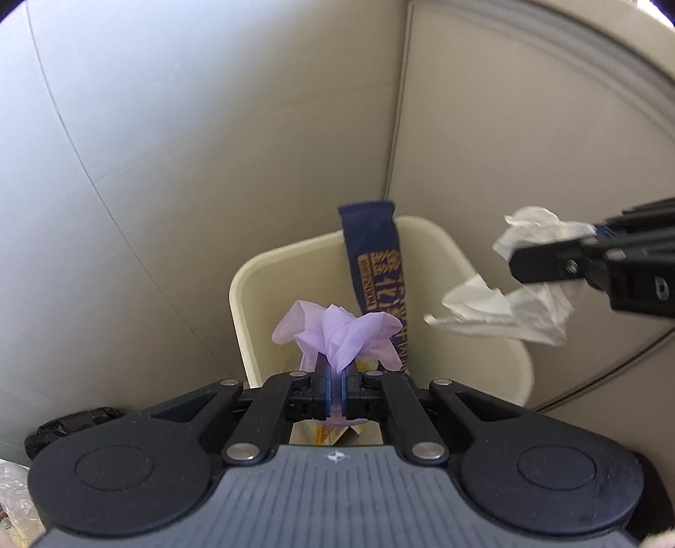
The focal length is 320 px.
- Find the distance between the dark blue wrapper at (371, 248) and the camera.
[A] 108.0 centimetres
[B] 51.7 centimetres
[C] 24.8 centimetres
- [C] 24.8 centimetres
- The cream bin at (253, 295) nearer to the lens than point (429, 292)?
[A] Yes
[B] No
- [A] Yes
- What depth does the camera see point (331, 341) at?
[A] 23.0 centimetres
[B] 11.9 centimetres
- [B] 11.9 centimetres
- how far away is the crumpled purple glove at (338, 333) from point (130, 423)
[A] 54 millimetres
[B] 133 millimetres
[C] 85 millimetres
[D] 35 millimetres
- [C] 85 millimetres
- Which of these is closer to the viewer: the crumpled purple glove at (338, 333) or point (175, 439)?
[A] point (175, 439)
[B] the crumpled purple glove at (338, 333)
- [A] point (175, 439)
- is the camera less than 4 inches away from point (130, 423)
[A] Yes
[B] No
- [A] Yes
